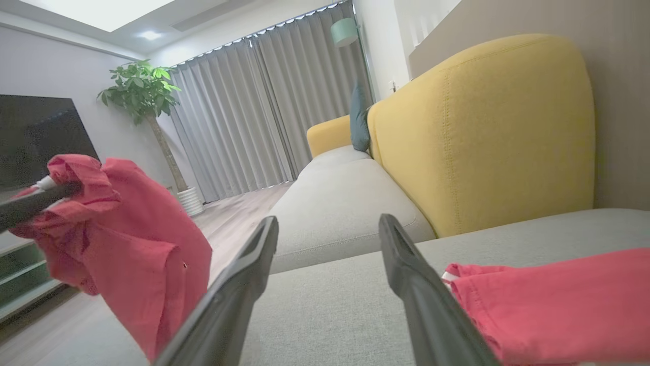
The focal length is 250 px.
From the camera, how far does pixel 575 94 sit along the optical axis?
17.14 inches

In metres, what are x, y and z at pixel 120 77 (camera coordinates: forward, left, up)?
(2.744, 2.333, 1.431)

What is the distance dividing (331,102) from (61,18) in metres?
3.035

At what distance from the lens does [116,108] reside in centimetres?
279.8

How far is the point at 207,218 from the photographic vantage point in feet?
9.872

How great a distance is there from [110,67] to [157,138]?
0.919m

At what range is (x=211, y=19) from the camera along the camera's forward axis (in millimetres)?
3195

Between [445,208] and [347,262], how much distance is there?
0.273 metres

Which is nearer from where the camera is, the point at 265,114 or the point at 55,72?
the point at 55,72

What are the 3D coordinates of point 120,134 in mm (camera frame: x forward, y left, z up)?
(2783, 2337, 782)

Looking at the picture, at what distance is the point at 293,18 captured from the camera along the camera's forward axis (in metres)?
3.299

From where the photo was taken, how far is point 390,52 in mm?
1976

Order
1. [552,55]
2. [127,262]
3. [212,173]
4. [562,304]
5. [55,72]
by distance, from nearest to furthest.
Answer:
[562,304] → [127,262] → [552,55] → [55,72] → [212,173]

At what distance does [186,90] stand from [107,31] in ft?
3.606

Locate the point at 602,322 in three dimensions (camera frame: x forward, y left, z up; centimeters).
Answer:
(17.4, -20.7, -8.9)

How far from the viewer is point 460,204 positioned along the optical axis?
529 millimetres

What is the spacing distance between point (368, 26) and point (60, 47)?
310.0 cm

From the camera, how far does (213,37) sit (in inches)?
133.65

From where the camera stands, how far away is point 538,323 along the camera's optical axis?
0.628 feet

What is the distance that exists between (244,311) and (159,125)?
4.159 meters

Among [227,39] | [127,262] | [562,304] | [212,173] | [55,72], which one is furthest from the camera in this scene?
[212,173]

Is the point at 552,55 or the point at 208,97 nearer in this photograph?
the point at 552,55

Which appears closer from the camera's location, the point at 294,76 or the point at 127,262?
the point at 127,262
